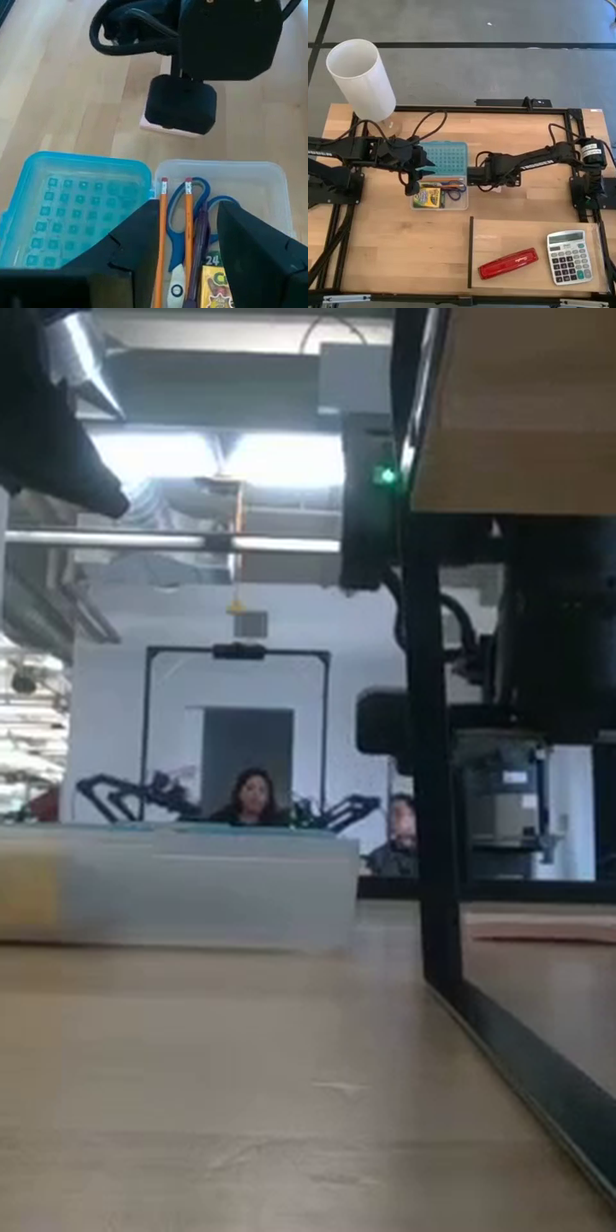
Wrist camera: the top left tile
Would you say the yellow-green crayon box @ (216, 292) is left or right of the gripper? Right
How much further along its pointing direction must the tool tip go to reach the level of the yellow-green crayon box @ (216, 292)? 97 millimeters
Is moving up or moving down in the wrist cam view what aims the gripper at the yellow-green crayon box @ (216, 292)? Down
